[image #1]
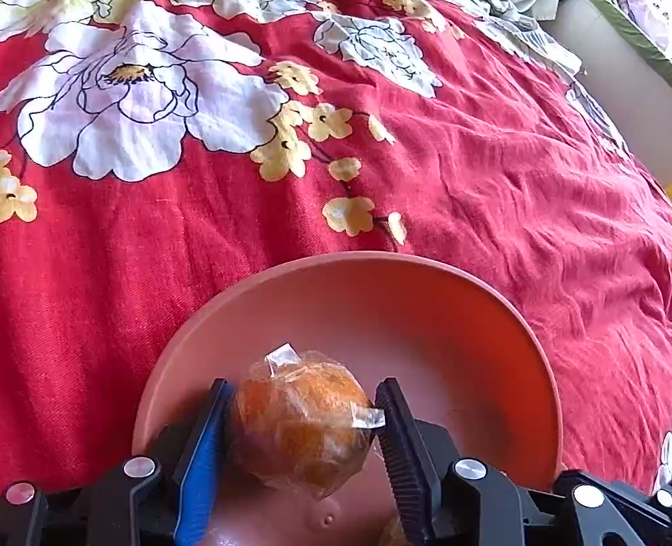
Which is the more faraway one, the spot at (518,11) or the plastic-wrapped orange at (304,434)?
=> spot at (518,11)
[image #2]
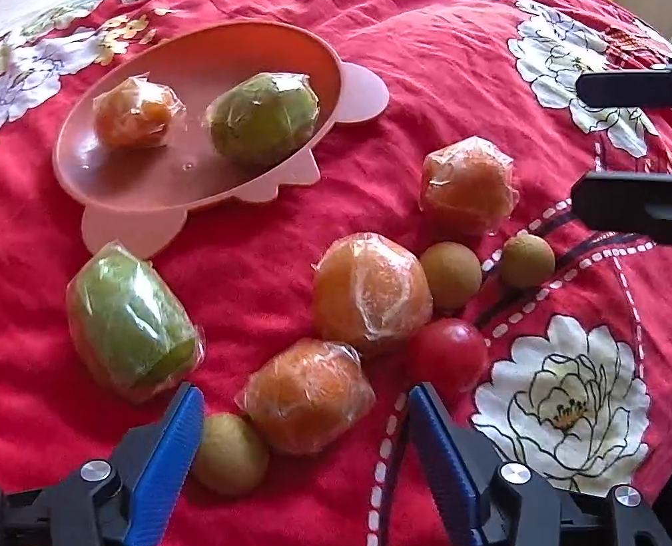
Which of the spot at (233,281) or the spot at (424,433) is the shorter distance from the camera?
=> spot at (424,433)
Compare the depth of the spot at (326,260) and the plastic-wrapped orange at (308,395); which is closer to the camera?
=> plastic-wrapped orange at (308,395)
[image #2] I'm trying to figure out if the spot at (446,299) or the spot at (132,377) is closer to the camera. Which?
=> spot at (132,377)
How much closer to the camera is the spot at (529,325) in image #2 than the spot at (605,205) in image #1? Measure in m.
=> 0.138
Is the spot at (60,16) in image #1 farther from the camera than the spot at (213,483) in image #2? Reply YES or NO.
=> YES
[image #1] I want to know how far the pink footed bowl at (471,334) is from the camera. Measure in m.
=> 0.154
